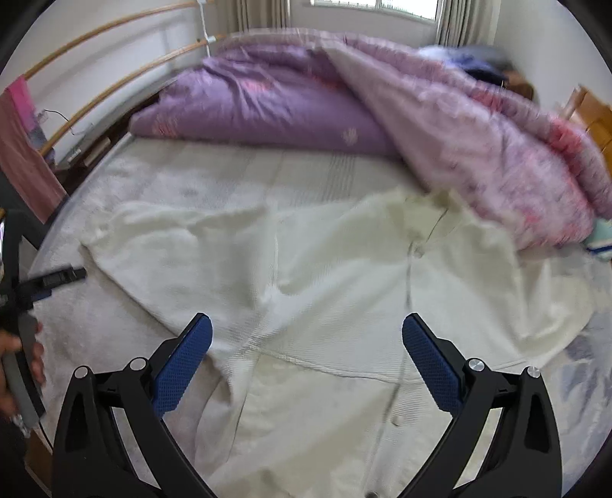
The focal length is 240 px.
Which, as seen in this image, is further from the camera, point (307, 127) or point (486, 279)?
point (307, 127)

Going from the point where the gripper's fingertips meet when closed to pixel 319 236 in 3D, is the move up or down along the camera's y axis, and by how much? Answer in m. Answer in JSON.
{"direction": "up", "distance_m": 0.057}

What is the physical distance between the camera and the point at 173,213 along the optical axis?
1.334 feet

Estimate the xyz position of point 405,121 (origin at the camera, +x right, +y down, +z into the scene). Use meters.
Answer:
(0.200, -0.255, 0.391)

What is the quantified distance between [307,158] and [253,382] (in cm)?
43.6

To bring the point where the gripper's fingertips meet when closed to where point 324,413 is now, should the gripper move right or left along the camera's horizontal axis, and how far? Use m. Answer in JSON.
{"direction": "right", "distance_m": 0.023}

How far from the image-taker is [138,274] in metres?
0.34

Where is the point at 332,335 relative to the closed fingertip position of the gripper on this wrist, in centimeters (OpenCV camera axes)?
(3.4, 7.8, 17.0)

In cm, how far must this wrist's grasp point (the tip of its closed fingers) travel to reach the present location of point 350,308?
20.5

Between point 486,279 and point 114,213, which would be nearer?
point 486,279

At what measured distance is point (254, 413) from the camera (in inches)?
9.55

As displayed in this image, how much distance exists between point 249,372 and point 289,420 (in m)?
0.08

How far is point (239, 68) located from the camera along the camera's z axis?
608 millimetres

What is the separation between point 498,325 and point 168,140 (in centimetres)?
88.4

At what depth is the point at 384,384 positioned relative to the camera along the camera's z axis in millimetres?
262

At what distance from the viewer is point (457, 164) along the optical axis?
0.37 metres

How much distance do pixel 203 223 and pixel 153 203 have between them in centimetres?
15.1

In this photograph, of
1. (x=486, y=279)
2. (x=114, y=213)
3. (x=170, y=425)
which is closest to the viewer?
(x=170, y=425)

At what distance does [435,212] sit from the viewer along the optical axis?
15.91 inches

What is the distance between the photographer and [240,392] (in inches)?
10.10

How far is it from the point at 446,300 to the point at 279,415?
0.976 feet

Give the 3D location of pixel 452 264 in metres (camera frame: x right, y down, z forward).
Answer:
(0.255, 0.026, 0.354)

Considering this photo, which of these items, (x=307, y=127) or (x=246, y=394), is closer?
(x=246, y=394)

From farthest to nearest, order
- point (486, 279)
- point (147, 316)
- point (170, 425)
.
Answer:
point (486, 279) → point (147, 316) → point (170, 425)

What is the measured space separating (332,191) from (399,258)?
6.88 inches

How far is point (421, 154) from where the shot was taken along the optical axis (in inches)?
15.42

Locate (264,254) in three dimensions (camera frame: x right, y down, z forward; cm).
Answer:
(-6.4, 0.7, 36.4)
